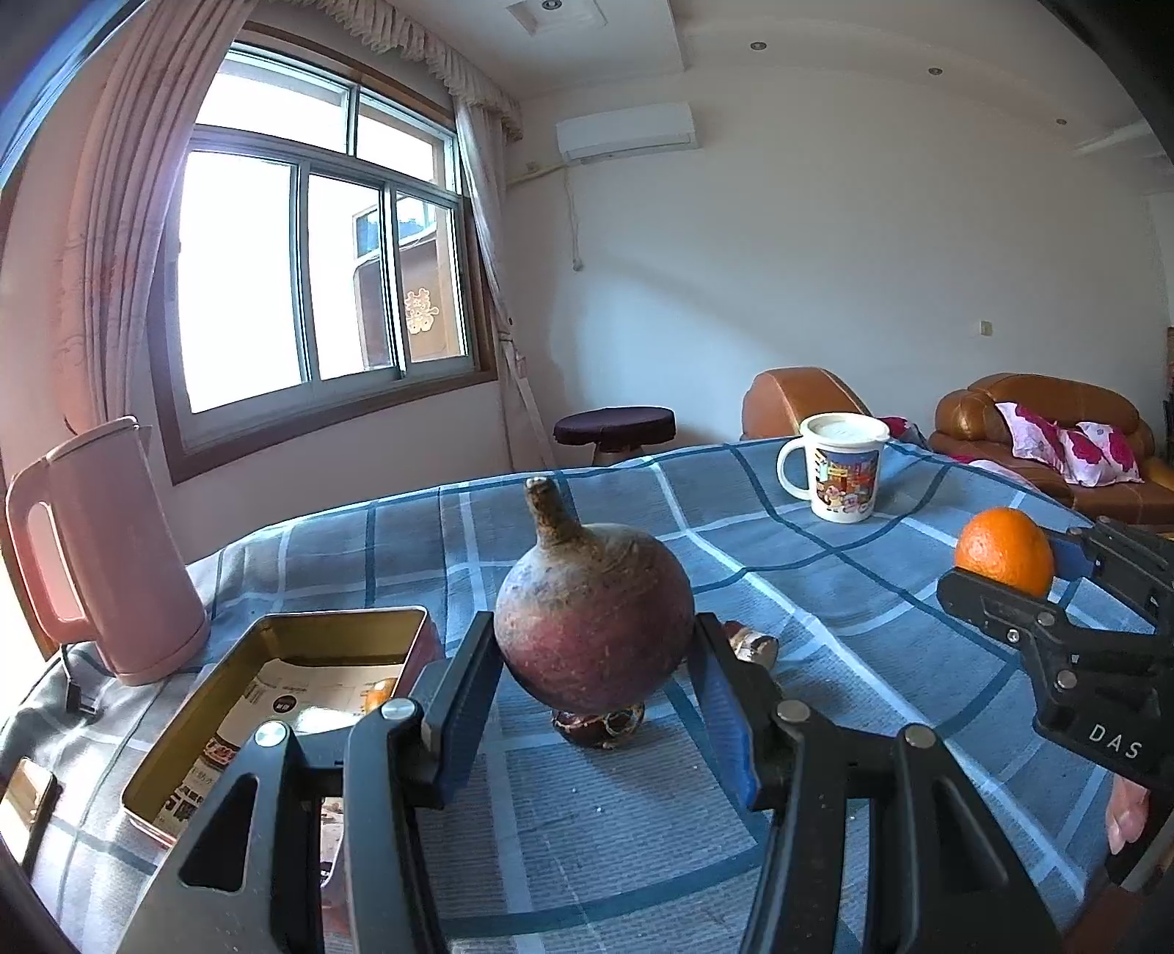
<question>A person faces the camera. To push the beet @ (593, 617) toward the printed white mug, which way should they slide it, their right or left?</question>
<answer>left</answer>
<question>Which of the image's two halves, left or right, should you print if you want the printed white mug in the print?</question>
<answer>right</answer>
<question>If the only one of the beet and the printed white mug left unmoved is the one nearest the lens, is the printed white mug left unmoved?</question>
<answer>no</answer>
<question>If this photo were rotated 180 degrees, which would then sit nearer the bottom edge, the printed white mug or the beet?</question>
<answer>the printed white mug</answer>
